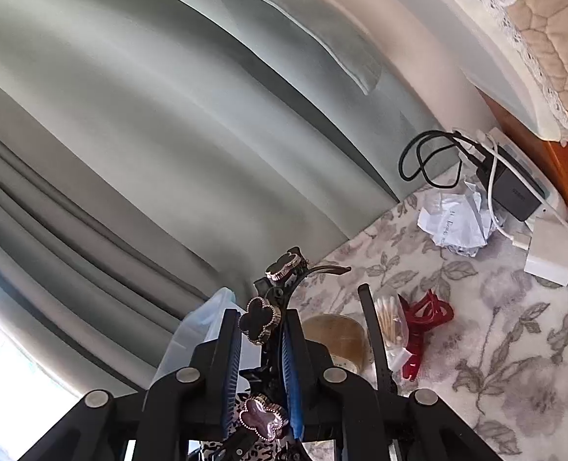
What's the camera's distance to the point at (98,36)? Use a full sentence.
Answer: The distance between the lens and the point at (98,36) is 30.9 cm.
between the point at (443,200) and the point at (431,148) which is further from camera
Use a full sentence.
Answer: As for the point at (443,200) and the point at (431,148), the farther away is the point at (431,148).
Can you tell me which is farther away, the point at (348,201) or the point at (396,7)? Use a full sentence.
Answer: Between the point at (396,7) and the point at (348,201), the one that lies farther from the camera is the point at (348,201).
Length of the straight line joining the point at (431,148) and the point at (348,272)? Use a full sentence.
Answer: Between the point at (431,148) and the point at (348,272), the distance is 24.3 cm.
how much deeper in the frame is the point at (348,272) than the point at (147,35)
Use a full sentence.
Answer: The point at (348,272) sits deeper in the scene than the point at (147,35), by 18.7 cm.
